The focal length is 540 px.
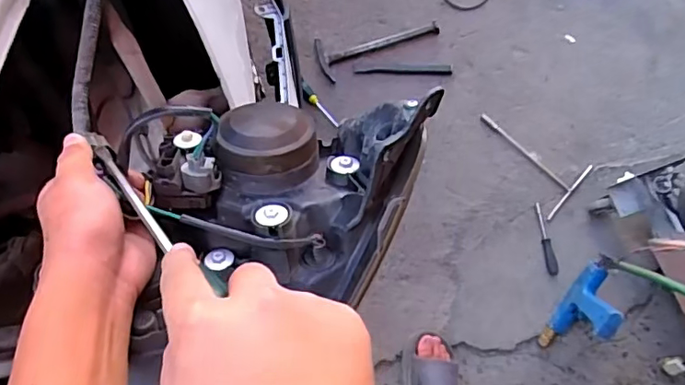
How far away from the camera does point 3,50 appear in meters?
0.423

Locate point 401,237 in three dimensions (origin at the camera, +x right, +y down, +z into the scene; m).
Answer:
(0.134, 0.101, 1.230)

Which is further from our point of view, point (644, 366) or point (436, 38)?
point (436, 38)

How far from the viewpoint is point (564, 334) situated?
4.018 feet

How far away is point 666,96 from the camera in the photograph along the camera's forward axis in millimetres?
1403

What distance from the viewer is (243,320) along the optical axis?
227 mm

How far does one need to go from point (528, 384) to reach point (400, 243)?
1.360 feet

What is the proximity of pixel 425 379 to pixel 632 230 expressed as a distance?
0.624 meters

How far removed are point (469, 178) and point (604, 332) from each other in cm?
44.9

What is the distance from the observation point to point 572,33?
139.9 centimetres

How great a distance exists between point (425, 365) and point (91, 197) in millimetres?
913

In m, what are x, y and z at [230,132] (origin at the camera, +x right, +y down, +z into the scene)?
(-0.086, -0.046, 0.416)

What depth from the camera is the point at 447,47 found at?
4.525 feet

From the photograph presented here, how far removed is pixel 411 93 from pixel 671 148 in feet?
2.182

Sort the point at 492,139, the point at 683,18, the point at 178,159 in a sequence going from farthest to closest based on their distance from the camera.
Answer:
the point at 683,18 > the point at 492,139 > the point at 178,159

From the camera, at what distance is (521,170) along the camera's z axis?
132.1cm

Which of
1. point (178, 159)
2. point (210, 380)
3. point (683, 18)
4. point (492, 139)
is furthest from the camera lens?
point (683, 18)

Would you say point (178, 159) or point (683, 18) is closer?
point (178, 159)

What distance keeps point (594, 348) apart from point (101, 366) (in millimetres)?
1166

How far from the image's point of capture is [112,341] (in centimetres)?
33.9

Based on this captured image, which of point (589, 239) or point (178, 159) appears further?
point (589, 239)

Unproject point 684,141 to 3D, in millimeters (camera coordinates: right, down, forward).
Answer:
(859, -128, 1367)

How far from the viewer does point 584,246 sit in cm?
128.1
